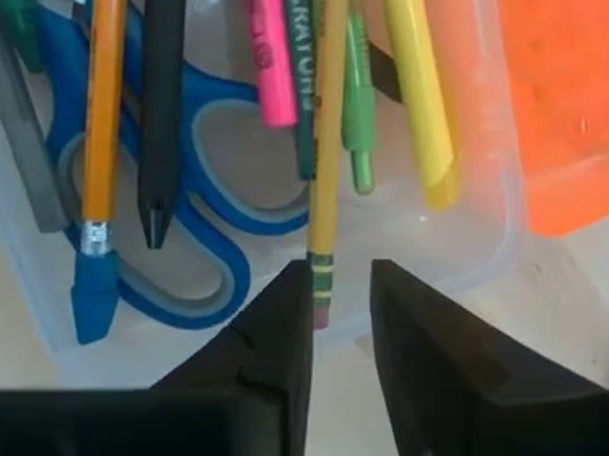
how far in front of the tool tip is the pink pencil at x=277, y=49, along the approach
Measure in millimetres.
Estimated 42 millimetres.
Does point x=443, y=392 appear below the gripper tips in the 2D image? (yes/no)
Yes.
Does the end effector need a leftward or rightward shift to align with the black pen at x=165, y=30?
Left, that's it.
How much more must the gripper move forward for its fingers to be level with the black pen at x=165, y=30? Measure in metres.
Something like 0.04 metres.
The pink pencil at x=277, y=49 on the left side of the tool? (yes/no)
Yes.
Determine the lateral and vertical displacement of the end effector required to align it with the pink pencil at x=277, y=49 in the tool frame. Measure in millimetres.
It's 14 millimetres to the left and 42 millimetres up in the gripper's frame.
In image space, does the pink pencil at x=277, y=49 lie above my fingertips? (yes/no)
Yes.
